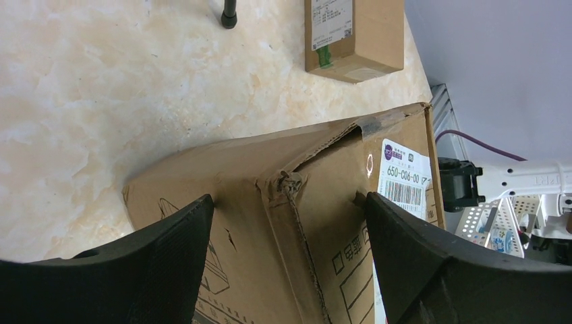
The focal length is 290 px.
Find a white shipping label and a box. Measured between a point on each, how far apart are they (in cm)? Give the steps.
White shipping label: pixel (332, 15), depth ≈ 39.6 cm
Box: pixel (354, 27), depth ≈ 36.9 cm
Offset across the image ≈ 3.7 cm
Depth offset = 39.6 − 36.9 = 2.7 cm
Straight-line distance = √(offset across the image² + depth offset²) = √(3.7² + 2.7²) = 4.6 cm
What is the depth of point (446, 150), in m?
0.747
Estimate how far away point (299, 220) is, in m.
0.113
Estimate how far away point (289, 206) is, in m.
0.111
